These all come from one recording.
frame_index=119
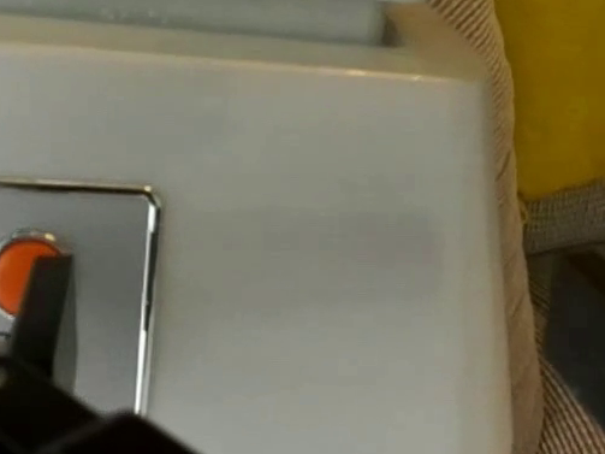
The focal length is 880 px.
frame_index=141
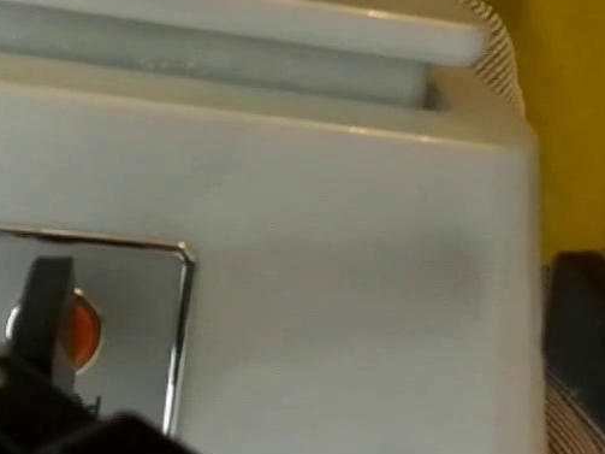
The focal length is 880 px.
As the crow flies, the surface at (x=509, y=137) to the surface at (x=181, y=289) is 7.7 cm.
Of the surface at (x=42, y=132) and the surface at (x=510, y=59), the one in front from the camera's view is the surface at (x=42, y=132).
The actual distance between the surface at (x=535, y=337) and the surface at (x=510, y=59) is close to 25.3 cm.
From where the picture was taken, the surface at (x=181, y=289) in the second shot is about 17.0 cm away.
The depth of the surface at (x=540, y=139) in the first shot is 54.7 cm.
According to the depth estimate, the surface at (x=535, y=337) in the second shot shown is 19.9 cm from the camera.
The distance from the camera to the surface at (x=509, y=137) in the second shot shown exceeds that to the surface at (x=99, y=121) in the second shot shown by 3.3 cm.
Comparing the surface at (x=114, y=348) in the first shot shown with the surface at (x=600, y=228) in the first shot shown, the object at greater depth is the surface at (x=600, y=228) in the first shot shown.
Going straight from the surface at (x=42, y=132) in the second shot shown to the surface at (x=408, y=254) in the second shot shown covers 7.7 cm.
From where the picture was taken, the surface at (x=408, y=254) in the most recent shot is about 18.4 cm away.
